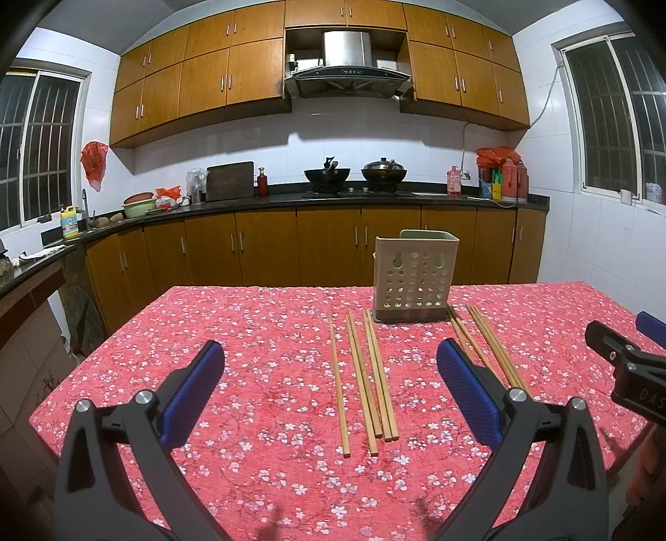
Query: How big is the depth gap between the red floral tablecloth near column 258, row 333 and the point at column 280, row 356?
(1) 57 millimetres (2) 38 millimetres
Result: (1) 57 millimetres
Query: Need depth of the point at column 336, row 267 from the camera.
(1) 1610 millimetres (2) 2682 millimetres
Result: (1) 1610 millimetres
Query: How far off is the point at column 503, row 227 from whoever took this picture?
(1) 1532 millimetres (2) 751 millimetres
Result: (1) 1532 millimetres
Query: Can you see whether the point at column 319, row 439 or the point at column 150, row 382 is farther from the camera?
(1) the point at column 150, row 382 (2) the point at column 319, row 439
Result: (1) the point at column 150, row 382
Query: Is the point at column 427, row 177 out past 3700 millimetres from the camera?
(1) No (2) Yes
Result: (1) No
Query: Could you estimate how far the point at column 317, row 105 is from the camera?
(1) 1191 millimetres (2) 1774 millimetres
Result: (2) 1774 millimetres
